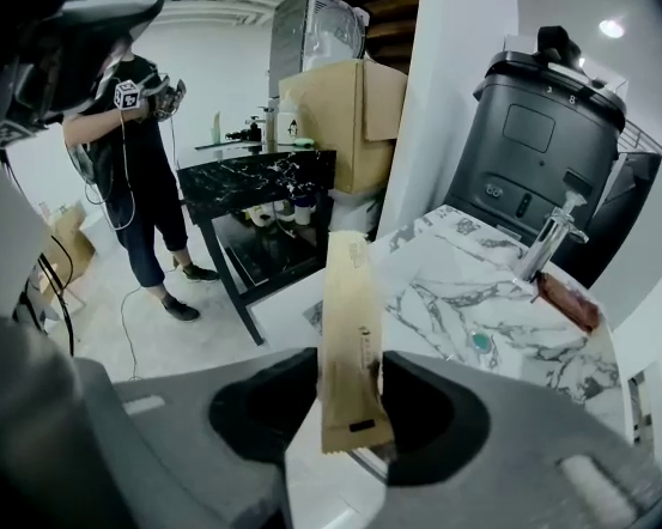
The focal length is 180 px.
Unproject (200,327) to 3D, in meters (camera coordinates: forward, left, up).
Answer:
(0.908, 0.756, -0.362)

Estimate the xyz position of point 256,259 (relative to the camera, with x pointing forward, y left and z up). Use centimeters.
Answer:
(85.3, 36.1, 2.5)

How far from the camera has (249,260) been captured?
2.762ft

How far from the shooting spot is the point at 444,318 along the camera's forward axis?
0.967ft

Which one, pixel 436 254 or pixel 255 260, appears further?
pixel 255 260

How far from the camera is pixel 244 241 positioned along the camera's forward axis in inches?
37.94

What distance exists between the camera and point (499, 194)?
0.45 metres

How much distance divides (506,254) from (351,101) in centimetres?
61.2

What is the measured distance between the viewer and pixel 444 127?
58.5 cm

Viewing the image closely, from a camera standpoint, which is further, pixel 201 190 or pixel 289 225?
pixel 289 225

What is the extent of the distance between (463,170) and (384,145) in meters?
0.33

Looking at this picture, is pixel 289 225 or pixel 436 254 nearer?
pixel 436 254

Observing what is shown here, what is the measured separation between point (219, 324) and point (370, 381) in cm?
110.2

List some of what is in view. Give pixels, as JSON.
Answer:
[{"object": "person", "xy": [127, 164]}]

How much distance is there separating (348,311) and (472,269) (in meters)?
0.31

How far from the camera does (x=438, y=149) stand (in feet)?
2.13

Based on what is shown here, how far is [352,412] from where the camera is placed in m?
0.09

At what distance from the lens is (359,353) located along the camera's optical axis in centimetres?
10.0
